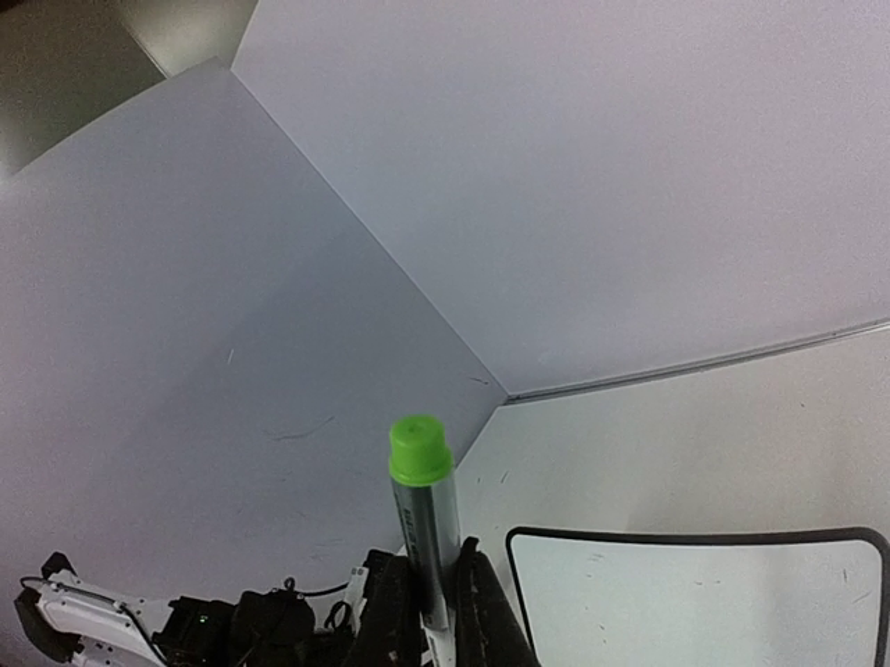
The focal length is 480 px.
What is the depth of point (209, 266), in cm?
76.0
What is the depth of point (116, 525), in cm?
58.2
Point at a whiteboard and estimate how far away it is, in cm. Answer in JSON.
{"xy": [793, 598], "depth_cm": 18.2}
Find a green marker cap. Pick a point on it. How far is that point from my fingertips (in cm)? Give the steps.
Where the fingertips would meet: pixel (445, 574), depth ≈ 9.4 cm
Green marker cap: pixel (422, 459), depth ≈ 7.7 cm
Forward = object depth − fingertip depth = 7.7 − 9.4 = -1.7 cm
Right of the fingertips ≈ -0.4 cm
Down from the fingertips ≈ -3.1 cm
Distance = √(forward² + right² + down²) = √((-1.7)² + (-0.4)² + (-3.1)²) = 3.6 cm
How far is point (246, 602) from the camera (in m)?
0.340
